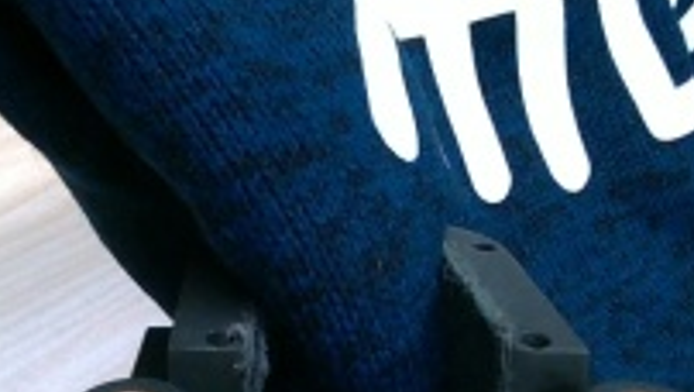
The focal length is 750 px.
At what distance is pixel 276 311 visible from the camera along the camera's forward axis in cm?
8.4

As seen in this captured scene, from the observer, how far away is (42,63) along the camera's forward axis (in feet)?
0.289

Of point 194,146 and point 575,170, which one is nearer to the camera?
point 194,146

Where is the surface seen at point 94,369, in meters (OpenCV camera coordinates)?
(-0.095, 0.065, 0.268)

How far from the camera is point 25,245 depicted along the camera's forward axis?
0.956 feet

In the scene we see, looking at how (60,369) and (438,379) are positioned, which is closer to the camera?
(438,379)

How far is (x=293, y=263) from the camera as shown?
8.3 centimetres

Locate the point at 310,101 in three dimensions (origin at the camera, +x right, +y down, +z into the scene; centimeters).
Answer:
(-0.4, -1.1, 8.7)

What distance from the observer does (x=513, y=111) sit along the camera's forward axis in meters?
0.134

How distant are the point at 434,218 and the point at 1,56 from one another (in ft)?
0.189

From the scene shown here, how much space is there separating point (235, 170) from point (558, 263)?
0.225ft

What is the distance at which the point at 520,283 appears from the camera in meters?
0.088

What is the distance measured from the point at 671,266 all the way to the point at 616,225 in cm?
1.6

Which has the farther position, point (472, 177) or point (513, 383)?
point (472, 177)

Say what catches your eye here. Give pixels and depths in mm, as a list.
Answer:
- folded sweater (510, 170): 129 mm

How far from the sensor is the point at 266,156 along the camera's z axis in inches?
3.23

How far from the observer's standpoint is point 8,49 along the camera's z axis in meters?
0.087
